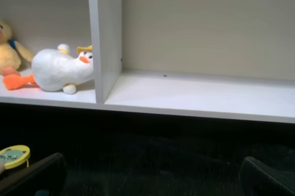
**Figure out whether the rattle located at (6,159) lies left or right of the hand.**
left

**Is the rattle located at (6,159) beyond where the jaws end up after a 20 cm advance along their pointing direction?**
no

